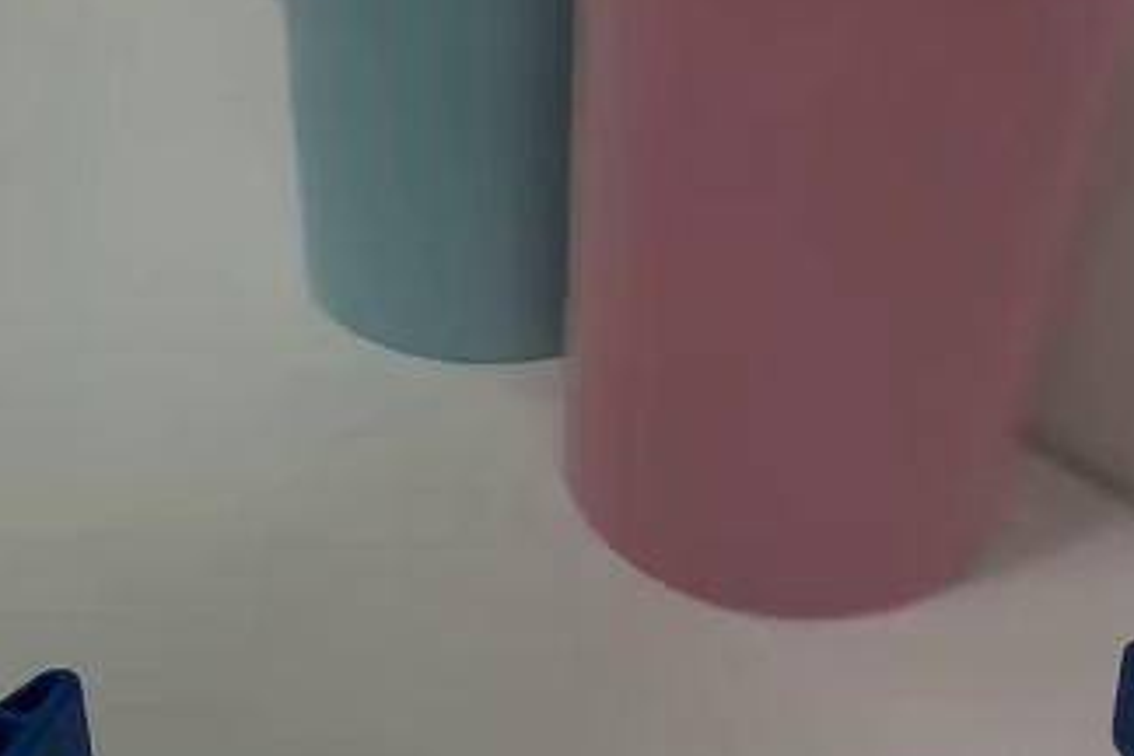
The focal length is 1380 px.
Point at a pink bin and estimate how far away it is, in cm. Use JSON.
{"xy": [820, 229], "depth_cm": 35.0}
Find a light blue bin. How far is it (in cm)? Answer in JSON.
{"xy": [435, 50], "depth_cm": 45.4}
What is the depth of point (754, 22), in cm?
32.6
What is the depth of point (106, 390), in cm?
49.6
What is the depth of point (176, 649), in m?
0.396
